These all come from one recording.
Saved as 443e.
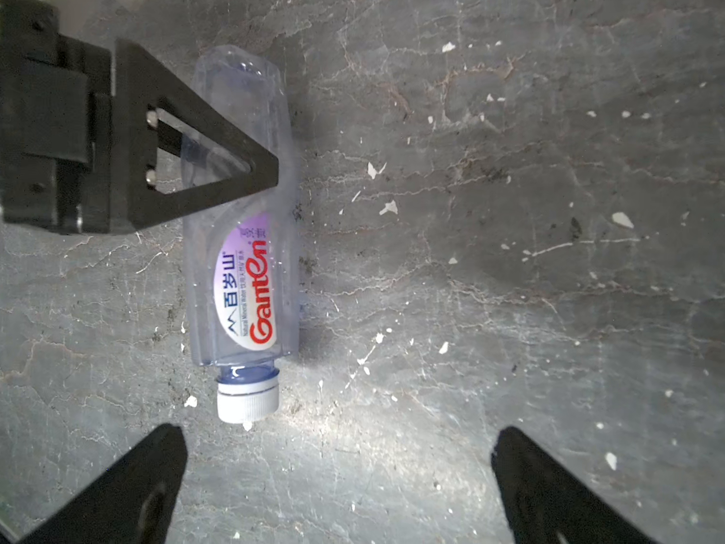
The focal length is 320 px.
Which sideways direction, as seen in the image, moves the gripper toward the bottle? Left.
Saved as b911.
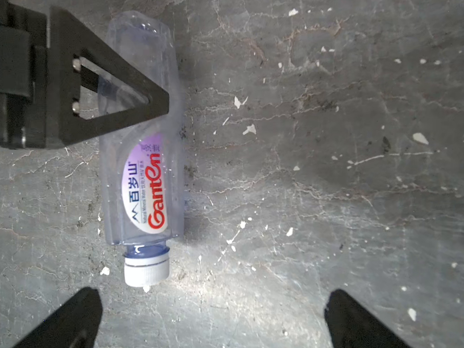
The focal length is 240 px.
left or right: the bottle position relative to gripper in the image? Left.
